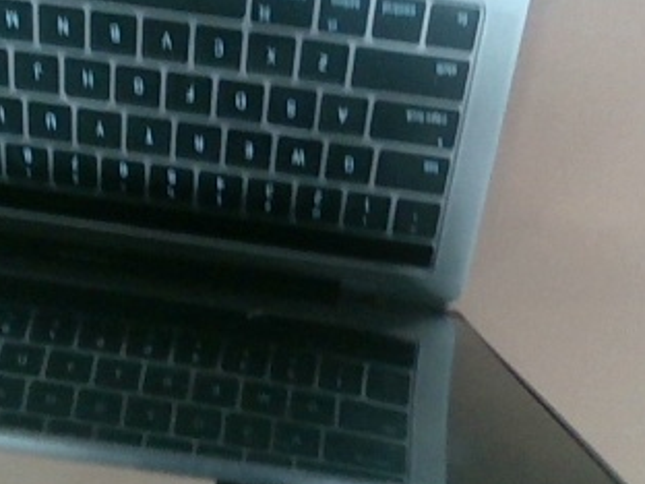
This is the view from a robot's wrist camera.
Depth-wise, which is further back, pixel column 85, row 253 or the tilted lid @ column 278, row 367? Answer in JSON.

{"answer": "pixel column 85, row 253"}

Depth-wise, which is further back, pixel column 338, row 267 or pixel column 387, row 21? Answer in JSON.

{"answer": "pixel column 338, row 267"}

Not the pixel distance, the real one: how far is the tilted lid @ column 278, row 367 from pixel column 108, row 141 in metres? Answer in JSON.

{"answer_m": 0.129}

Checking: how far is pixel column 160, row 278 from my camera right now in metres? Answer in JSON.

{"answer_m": 0.313}

